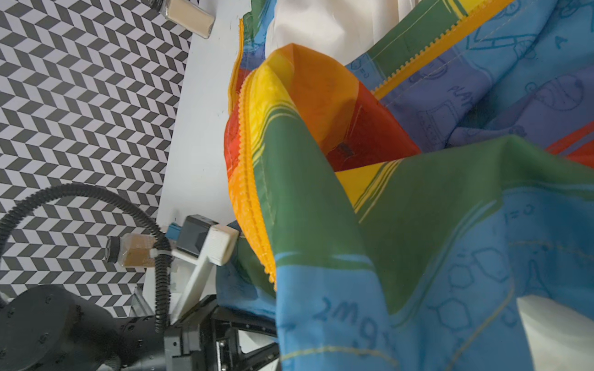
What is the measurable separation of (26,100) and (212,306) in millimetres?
624

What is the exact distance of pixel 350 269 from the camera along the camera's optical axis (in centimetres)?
7.5

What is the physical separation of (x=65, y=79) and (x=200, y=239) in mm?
600

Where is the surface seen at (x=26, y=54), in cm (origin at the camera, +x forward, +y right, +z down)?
(58.9, -52.9, -23.9)

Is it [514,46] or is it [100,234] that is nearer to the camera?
[514,46]

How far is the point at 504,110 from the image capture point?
0.624 ft

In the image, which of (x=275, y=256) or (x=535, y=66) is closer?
(x=275, y=256)

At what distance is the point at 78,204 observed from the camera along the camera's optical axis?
693mm

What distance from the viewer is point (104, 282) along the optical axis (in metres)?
0.75

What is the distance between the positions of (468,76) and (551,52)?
42mm

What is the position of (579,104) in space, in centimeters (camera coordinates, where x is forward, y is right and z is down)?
(16.5, 14.8, -4.0)

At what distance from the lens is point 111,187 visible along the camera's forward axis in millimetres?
714

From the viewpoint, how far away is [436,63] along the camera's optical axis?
214mm

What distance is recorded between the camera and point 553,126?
0.17 metres

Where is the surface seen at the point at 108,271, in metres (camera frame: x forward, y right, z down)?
(0.758, -0.477, 0.206)

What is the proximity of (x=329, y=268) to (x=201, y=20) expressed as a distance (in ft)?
2.27

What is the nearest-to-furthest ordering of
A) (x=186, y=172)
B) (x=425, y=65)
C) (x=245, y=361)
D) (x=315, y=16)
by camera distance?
(x=425, y=65) → (x=245, y=361) → (x=315, y=16) → (x=186, y=172)

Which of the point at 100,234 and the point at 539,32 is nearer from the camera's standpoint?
the point at 539,32

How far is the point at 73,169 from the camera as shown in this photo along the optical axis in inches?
25.87

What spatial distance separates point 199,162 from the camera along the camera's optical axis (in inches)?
23.89

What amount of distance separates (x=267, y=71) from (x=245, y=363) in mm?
238

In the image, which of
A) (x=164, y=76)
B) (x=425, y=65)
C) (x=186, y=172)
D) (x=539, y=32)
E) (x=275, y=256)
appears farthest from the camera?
(x=164, y=76)
